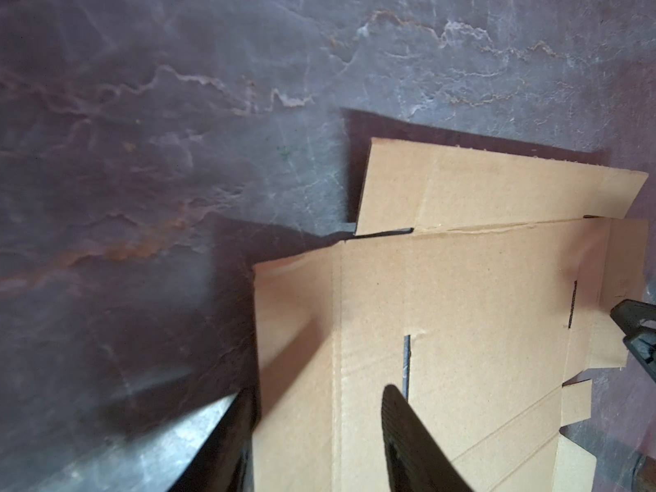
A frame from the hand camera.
> Depth to the surface at (87, 355), please.
(A) 125 millimetres (B) 78 millimetres
B
> In terms of distance from the camera, does the surface at (485, 267) exceed the surface at (416, 204)?
(A) Yes (B) No
A
> Given the surface at (290, 21) and the surface at (386, 227), return the one closer to the camera.
(A) the surface at (290, 21) (B) the surface at (386, 227)
A
> What's the range from the camera to the surface at (126, 347)?
(A) 83 millimetres (B) 53 millimetres (C) 22 millimetres (D) 34 millimetres
A
> What depth does the camera see the surface at (279, 69) at?
(A) 237 millimetres (B) 151 millimetres (C) 96 millimetres (D) 61 millimetres
C
> Give an estimate of the distance between the surface at (126, 347) and the surface at (290, 21).
(A) 57 millimetres (B) 228 millimetres (C) 114 millimetres (D) 28 millimetres
C
